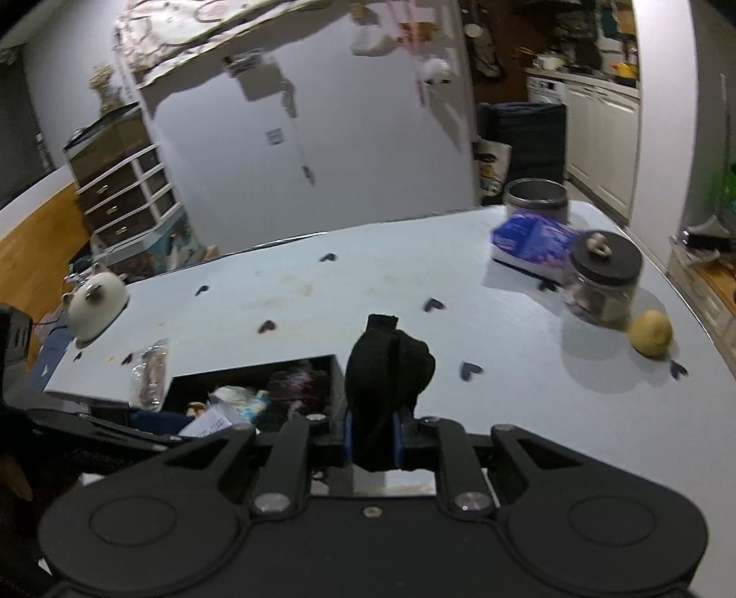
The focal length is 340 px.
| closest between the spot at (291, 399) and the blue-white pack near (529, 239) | the spot at (291, 399) |
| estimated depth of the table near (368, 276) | 20 in |
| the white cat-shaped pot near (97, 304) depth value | 22 in |
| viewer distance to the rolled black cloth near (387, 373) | 4 in |
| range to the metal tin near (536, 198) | 19 in |
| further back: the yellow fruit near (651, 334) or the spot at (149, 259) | the spot at (149, 259) |
